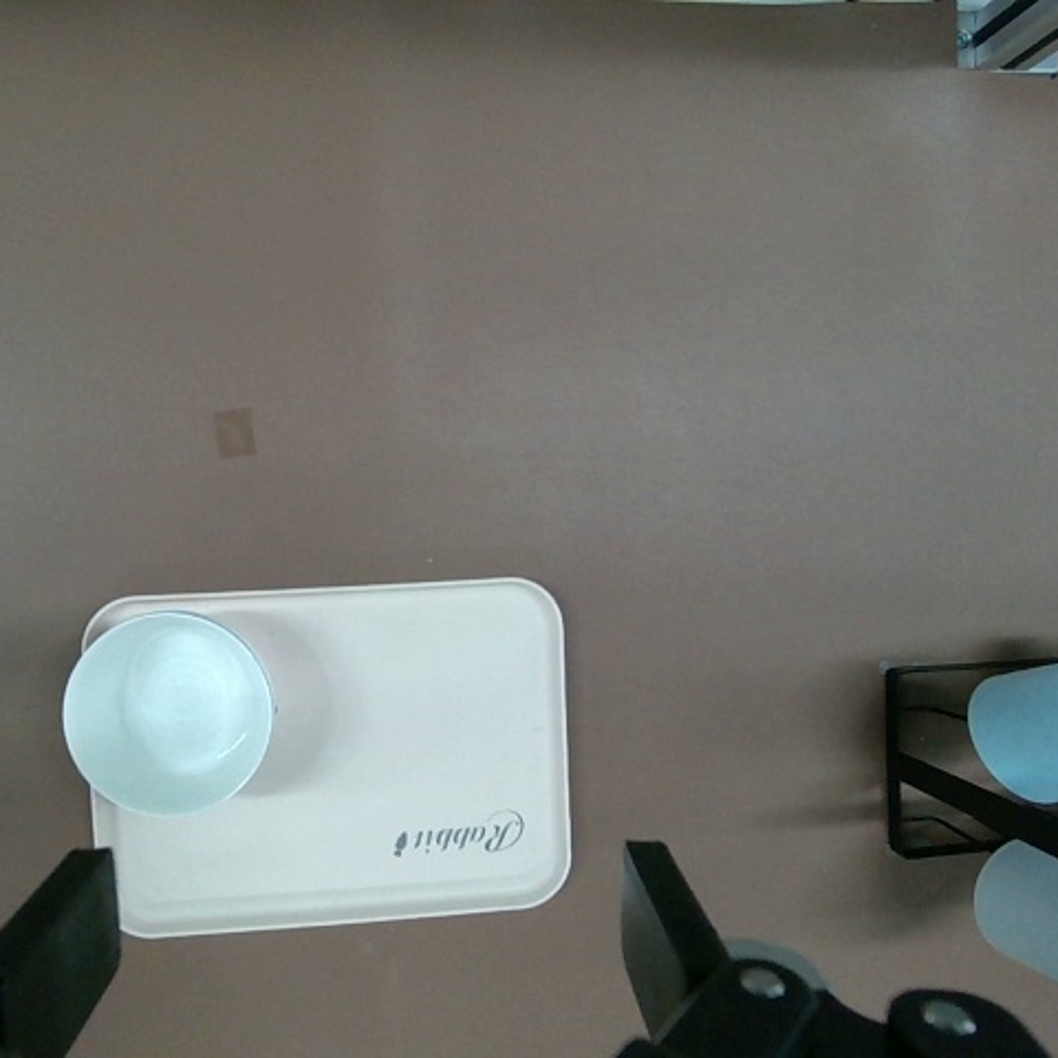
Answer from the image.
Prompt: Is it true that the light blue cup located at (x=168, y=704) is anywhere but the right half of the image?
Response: yes

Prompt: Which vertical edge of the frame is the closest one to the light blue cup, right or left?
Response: left

